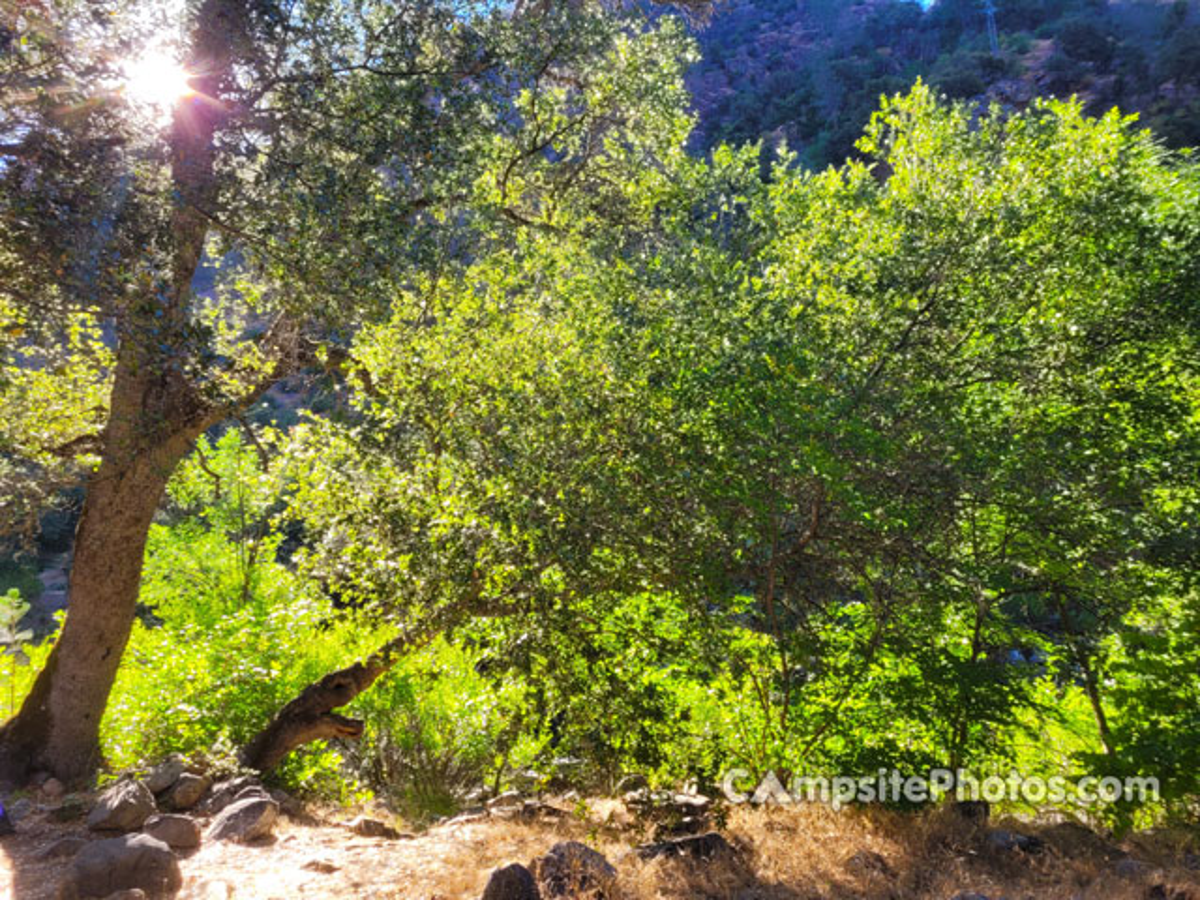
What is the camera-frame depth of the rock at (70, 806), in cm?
743.0
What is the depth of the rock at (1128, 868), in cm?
624.6
